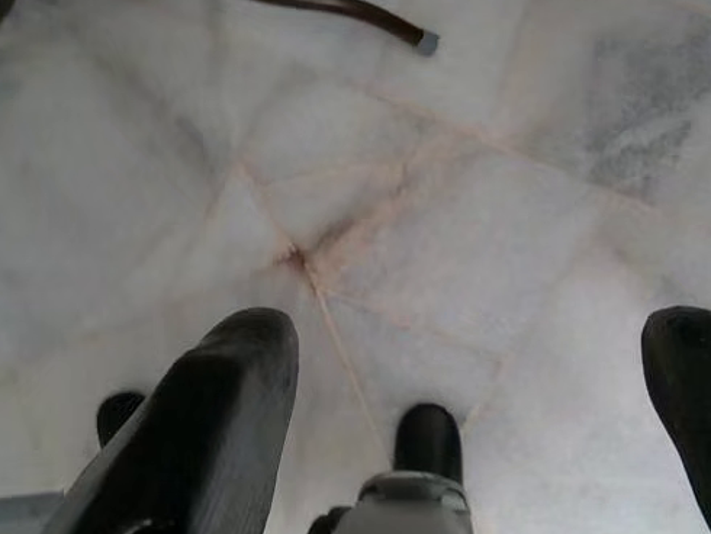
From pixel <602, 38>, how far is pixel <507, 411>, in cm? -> 46.0 cm
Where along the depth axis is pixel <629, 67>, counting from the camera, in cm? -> 68.7 cm
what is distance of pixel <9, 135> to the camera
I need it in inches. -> 31.8 in
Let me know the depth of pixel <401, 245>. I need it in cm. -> 67.8 cm
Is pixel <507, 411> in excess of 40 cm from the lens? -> yes
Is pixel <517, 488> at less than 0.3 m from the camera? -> no
